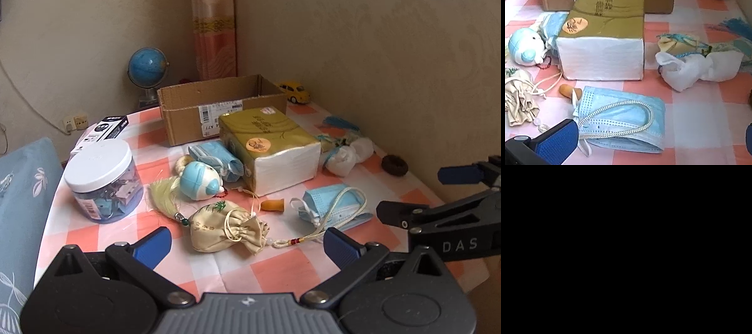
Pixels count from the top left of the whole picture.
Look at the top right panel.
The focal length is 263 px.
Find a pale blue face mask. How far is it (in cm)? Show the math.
Location: (621, 119)
Edges: (619, 91), (619, 149)
Span in pixels = 149 - 91 = 58 px
Physical span ≈ 5.3 cm
Distance = focal length · physical span / span in pixels = 263 · 5.3 / 58 = 24.0 cm
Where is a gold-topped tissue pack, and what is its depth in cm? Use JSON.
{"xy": [601, 36], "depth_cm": 26.1}
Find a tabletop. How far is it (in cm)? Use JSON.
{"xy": [700, 164], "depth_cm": 21.7}
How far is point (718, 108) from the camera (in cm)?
27.2
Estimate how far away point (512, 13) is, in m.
0.415
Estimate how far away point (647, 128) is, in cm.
22.0
